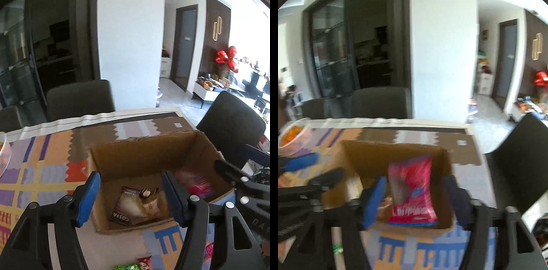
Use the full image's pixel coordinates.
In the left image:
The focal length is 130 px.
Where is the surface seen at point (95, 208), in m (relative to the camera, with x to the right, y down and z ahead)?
(-0.055, 0.103, 0.153)

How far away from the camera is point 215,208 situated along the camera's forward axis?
2.56 inches

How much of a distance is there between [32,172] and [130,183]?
0.34m

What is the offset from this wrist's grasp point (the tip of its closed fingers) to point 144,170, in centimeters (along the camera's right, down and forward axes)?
(2.8, 4.7, 18.0)

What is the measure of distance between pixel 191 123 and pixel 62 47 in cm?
345.2

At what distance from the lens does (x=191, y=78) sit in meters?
2.27

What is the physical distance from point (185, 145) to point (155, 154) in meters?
0.07

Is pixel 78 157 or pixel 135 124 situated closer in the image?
pixel 78 157

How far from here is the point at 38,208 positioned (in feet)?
0.19

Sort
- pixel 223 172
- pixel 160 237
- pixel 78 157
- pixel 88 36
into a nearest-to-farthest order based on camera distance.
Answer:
pixel 223 172, pixel 160 237, pixel 78 157, pixel 88 36

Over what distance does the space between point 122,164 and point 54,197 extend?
221mm

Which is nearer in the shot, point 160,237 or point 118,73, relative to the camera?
point 160,237

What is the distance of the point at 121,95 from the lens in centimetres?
130.9

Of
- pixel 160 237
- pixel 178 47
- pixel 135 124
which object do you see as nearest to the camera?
pixel 160 237

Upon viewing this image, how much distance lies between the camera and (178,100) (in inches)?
91.41

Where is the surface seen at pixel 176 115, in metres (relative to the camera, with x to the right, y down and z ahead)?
(0.192, -0.089, 0.565)

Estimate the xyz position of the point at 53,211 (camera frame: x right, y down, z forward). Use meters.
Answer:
(-0.055, 0.051, 0.061)

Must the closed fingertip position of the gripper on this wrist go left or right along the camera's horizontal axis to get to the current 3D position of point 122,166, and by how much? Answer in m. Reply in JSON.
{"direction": "left", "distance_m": 0.023}

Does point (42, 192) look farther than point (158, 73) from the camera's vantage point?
No

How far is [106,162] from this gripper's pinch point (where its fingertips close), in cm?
13.5

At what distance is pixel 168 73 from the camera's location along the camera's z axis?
3189mm

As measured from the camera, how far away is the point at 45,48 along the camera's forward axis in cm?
208.4

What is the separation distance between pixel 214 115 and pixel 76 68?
143.7 cm

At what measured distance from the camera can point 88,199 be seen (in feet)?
0.27

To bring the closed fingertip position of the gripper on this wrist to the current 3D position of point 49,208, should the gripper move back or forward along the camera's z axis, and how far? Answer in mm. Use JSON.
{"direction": "back", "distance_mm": 66}

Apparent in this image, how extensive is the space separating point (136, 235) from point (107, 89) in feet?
2.03

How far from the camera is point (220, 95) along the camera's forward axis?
24.40 inches
